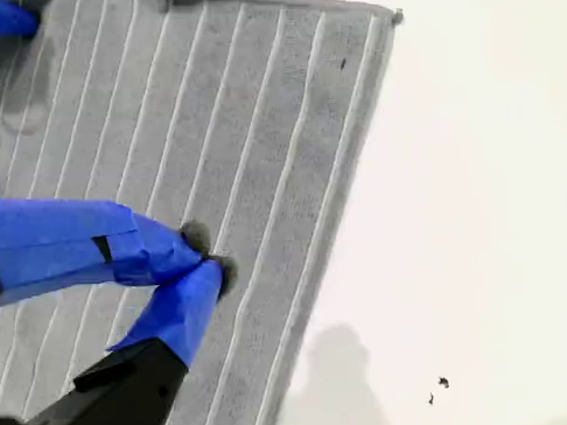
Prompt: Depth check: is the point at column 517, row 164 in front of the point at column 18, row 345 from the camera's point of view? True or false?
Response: true

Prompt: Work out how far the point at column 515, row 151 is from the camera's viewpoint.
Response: around 19.7 centimeters

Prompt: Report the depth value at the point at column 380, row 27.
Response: around 22.0 centimeters

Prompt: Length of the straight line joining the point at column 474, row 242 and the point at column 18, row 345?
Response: around 25.6 centimeters

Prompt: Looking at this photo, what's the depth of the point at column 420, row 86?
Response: around 21.3 centimeters

